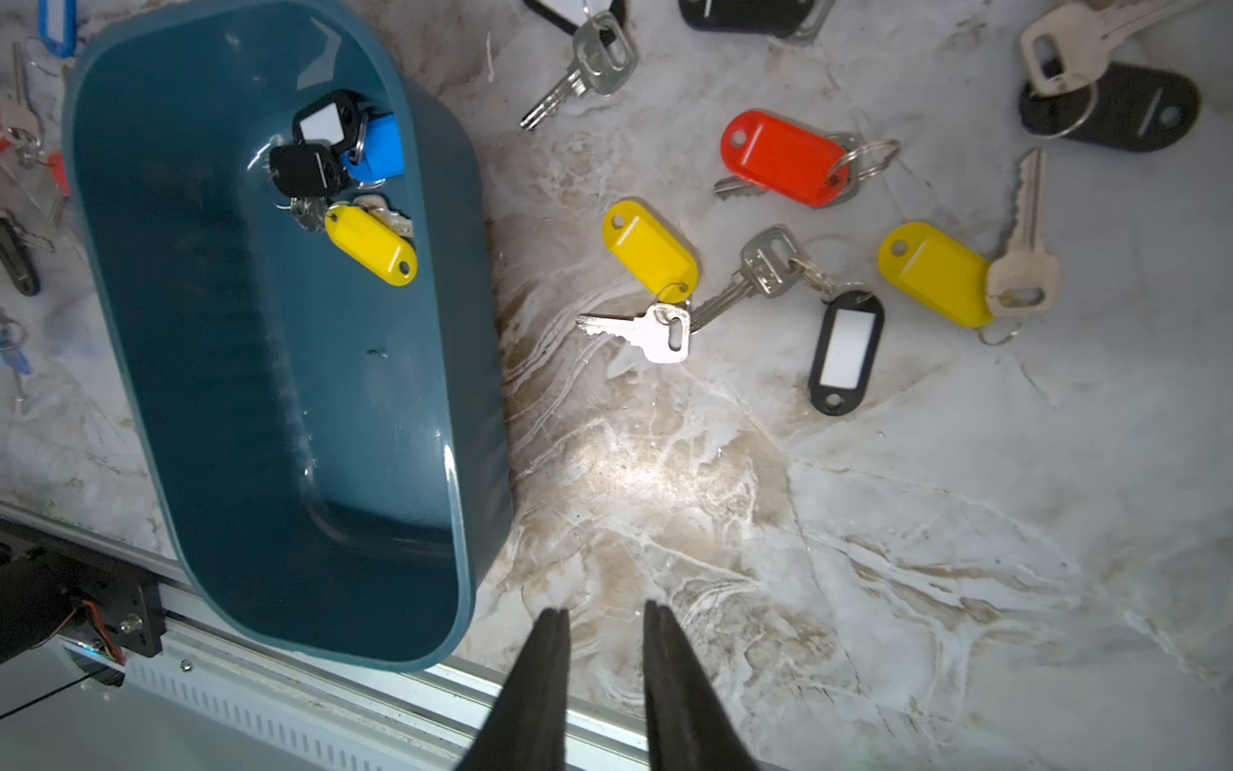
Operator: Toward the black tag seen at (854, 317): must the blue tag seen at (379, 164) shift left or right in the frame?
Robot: right
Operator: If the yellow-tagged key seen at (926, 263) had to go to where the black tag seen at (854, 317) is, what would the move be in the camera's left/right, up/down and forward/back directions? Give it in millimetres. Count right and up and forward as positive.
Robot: [-22, -17, 9]
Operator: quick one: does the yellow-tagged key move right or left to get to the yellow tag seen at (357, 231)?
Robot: left
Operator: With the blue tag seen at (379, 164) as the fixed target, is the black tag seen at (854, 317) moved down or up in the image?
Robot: up
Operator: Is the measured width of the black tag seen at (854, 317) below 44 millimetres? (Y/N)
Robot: Y
